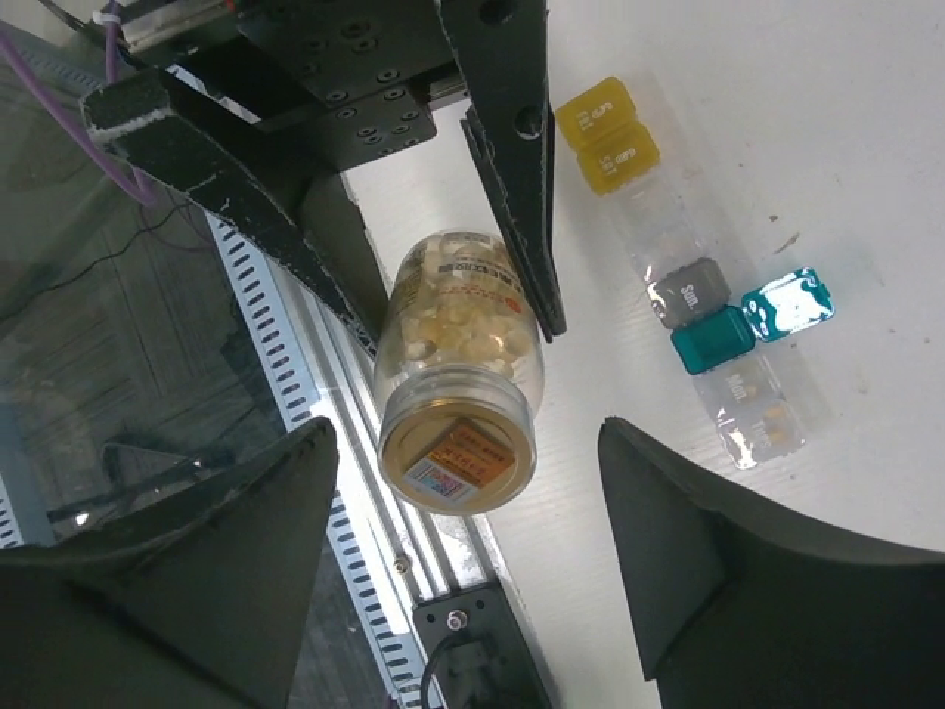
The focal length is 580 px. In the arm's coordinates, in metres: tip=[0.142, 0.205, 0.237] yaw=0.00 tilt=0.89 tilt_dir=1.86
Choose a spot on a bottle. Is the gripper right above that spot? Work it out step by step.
Bottle: pixel (458, 368)
Going straight down, the gripper lands at: (469, 426)
Error right in the picture ~ 0.000 m
Error up in the picture ~ 0.015 m
Picture right, in the arm's axes = (cos(yaw), sin(yaw)) = (cos(0.00), sin(0.00)) = (1.000, 0.000)
Picture up, in the arm's axes = (-sin(yaw), cos(yaw)) = (0.000, 1.000)
Move = error right * picture right + error up * picture up = 0.000 * (1.000, 0.000) + 0.015 * (0.000, 1.000) = (0.000, 0.015) m
New position = tip + move = (0.142, 0.205) + (0.000, 0.015) = (0.142, 0.220) m
Length of the move = sqrt(0.000**2 + 0.015**2) = 0.015 m
Lined up (within 0.02 m)? 0.015 < 0.02, so yes
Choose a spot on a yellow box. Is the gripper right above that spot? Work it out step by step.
Yellow box: pixel (601, 110)
Going straight down, the gripper lands at: (469, 426)
Error right in the picture ~ 0.008 m
Error up in the picture ~ 0.150 m
Picture right, in the arm's axes = (cos(yaw), sin(yaw)) = (cos(0.00), sin(0.00)) = (1.000, 0.000)
Picture up, in the arm's axes = (-sin(yaw), cos(yaw)) = (0.000, 1.000)
Move = error right * picture right + error up * picture up = 0.008 * (1.000, 0.000) + 0.150 * (0.000, 1.000) = (0.008, 0.150) m
New position = tip + move = (0.142, 0.205) + (0.008, 0.150) = (0.150, 0.355) m
Length of the move = sqrt(0.008**2 + 0.150**2) = 0.150 m
Lined up (within 0.02 m)? 0.150 >= 0.02, so no
